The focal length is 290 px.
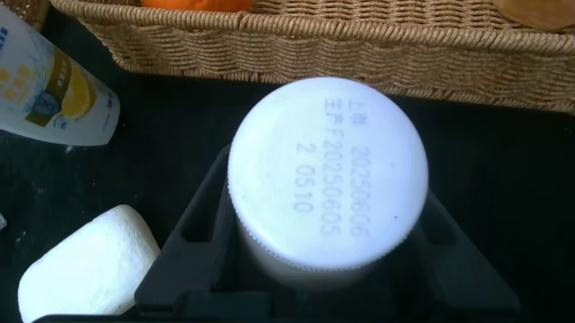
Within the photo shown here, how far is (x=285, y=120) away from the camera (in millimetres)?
80

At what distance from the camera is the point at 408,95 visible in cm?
21.2

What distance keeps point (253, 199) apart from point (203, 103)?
6.84 inches

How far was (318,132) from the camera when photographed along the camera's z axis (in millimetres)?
79

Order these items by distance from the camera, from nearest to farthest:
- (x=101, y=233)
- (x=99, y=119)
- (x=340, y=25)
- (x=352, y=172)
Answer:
(x=352, y=172), (x=340, y=25), (x=101, y=233), (x=99, y=119)

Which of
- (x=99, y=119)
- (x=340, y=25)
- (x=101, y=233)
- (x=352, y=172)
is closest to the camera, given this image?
(x=352, y=172)

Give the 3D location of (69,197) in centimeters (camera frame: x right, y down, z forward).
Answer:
(-16.3, 2.5, 21.7)

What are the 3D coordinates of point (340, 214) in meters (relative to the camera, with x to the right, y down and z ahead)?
(0.013, 0.012, 0.071)

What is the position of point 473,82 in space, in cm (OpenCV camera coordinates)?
(12.2, -5.4, 18.8)

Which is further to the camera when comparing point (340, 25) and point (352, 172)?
point (340, 25)

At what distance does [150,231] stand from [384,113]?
0.176m

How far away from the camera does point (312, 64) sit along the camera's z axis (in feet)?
0.645

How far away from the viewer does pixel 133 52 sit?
216 mm

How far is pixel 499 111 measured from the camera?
0.205 meters

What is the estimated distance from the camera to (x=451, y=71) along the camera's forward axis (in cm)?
18.1

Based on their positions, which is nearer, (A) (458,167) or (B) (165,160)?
(A) (458,167)

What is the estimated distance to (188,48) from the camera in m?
0.201

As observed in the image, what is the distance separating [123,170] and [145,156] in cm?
2.0

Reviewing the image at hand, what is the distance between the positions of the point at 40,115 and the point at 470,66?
0.849 ft

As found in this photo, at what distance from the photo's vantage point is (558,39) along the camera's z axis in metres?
0.144

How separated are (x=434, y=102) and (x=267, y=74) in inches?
4.89

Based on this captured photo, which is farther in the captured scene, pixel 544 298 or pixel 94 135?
pixel 94 135

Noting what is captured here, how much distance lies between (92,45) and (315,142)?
26.6 cm
